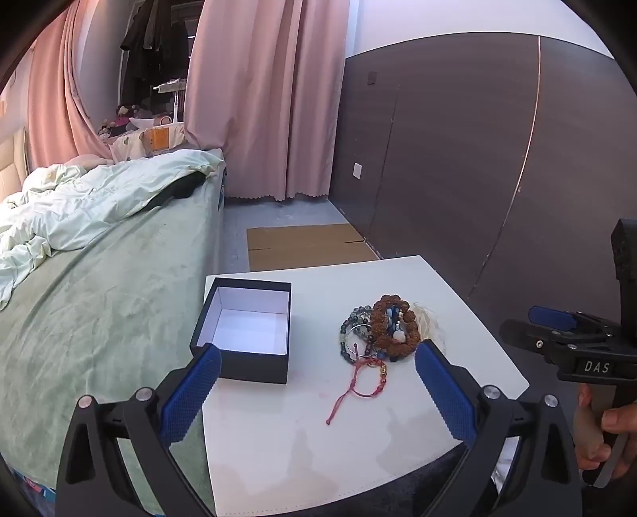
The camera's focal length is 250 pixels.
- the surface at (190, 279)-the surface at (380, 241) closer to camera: the surface at (190, 279)
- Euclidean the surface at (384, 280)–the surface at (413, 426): 0.27 m
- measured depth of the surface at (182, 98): 1.20 m
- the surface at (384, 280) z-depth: 0.44 m
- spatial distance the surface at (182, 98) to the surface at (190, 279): 1.66 m
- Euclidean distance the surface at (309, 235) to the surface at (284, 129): 0.75 m
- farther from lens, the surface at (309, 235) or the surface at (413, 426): the surface at (309, 235)
